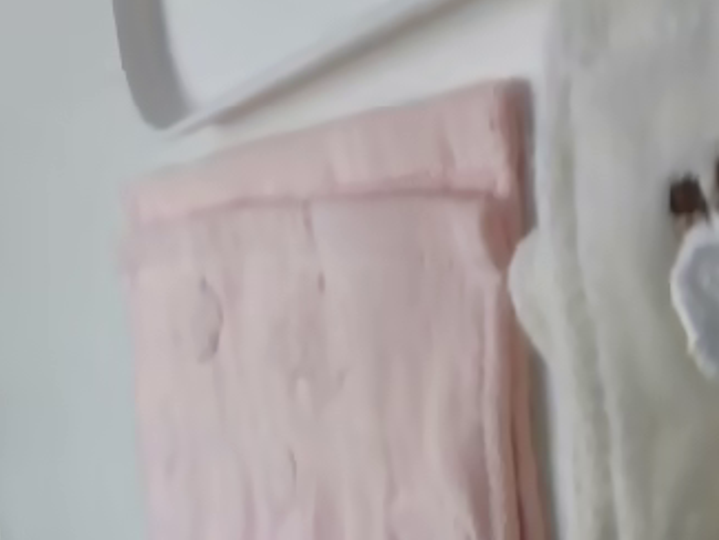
What's the distance from my viewpoint to point (379, 160) in mm?
=> About 299 mm
What's the distance from my viewpoint to point (184, 191) in mm?
=> About 393 mm
What's the distance from my viewpoint to point (12, 71) in mm?
=> About 539 mm
What's the distance from my viewpoint to point (198, 149) in mm?
=> About 387 mm
What's the distance from my viewpoint to point (609, 284) in mm?
=> About 157 mm
